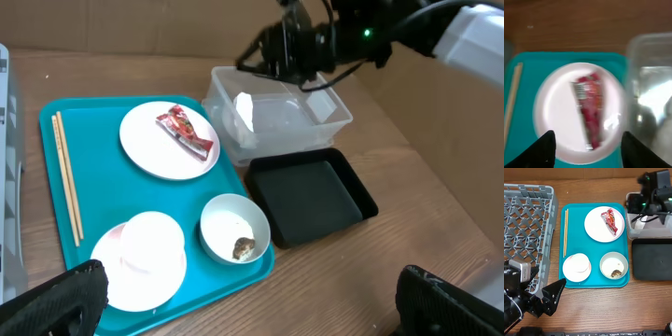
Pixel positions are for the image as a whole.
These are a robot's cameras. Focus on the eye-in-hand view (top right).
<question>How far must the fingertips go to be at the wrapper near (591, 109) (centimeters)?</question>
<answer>17.8 cm away.</answer>
